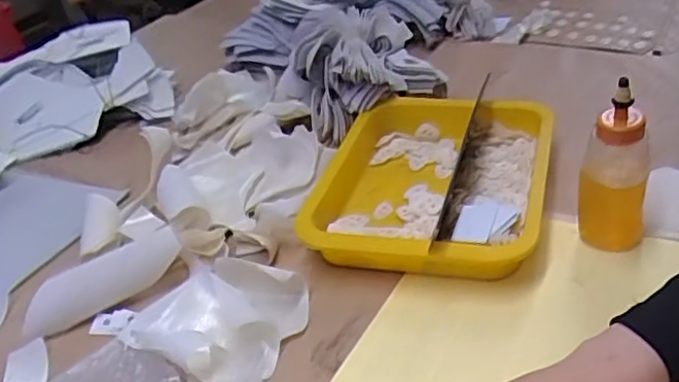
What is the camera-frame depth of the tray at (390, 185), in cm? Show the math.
Opposite edges: (297, 215), (545, 215)
Actual span across the view ≈ 22.9 cm
Span in pixels = 545 - 297 = 248 px
Focal length ≈ 650 px
Distance = focal length × actual span / span in pixels = 650 × 22.9 / 248 = 60.0 cm
